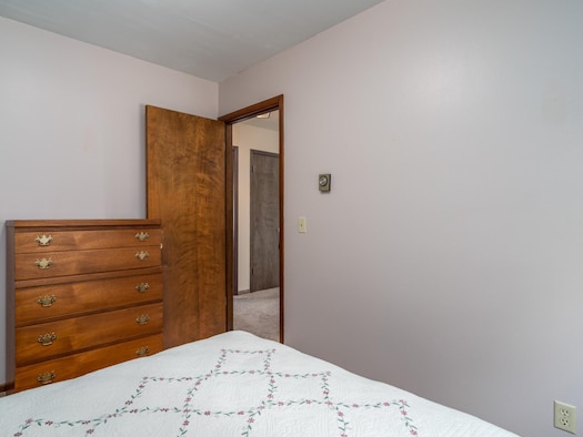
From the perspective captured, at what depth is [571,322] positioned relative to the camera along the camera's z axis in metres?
1.57

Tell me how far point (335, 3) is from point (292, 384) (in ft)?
6.99

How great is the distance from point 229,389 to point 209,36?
236cm

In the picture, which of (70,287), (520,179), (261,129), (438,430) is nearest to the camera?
(438,430)

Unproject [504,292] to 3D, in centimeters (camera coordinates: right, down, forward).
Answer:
(101, 35, 173)

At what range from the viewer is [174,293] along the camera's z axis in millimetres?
2935

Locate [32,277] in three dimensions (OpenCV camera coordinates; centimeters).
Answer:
(-152, 35, 194)

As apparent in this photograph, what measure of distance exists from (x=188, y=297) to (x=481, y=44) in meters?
2.72

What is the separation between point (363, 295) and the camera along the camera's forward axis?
2.27 metres

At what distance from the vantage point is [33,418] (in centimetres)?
88

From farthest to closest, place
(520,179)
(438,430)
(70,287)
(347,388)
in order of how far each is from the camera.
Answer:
(70,287), (520,179), (347,388), (438,430)

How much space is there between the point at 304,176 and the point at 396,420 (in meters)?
1.88

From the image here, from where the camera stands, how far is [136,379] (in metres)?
1.12

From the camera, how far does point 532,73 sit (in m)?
1.64

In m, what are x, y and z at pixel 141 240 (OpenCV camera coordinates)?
(-1.08, 0.15, 2.41)

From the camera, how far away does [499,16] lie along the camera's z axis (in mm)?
1732

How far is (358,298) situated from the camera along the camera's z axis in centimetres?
230

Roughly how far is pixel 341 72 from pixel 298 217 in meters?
1.07

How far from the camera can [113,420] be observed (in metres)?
0.89

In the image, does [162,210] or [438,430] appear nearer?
[438,430]

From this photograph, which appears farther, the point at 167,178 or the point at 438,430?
the point at 167,178

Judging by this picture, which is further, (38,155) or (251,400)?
(38,155)

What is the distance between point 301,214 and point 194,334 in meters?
1.49
